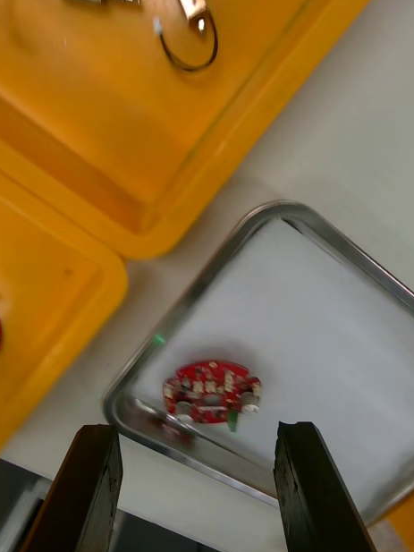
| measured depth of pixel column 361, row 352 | 34cm. |
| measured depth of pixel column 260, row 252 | 29cm. |
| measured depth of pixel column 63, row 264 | 28cm. |
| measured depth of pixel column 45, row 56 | 23cm. |
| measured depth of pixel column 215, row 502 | 42cm. |
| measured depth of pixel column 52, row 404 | 34cm. |
